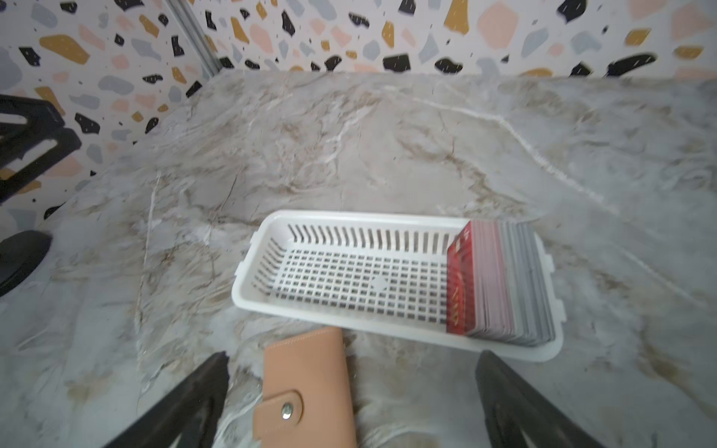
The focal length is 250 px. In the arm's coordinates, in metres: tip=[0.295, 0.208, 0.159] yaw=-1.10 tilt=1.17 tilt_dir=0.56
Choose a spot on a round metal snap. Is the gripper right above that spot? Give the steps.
Round metal snap: pixel (286, 411)
Where the gripper would land: (390, 408)
Gap right in the picture ~ -0.081 m
Gap up in the picture ~ -0.003 m
Picture right, in the arm's axes = (cos(yaw), sin(yaw)) = (cos(-1.10), sin(-1.10)) = (0.454, -0.891)
Picture up, in the arm's axes = (-sin(yaw), cos(yaw)) = (0.891, 0.454)
Move = gap right * picture right + gap up * picture up = -0.081 * (0.454, -0.891) + (-0.003) * (0.891, 0.454) = (-0.039, 0.071) m
Goal = tip + move = (0.295, 0.208) + (-0.039, 0.071) = (0.256, 0.279) m
Distance to move = sqrt((-0.039)**2 + 0.071**2) = 0.081 m
Lined up (within 0.02 m)? 0.081 >= 0.02, so no
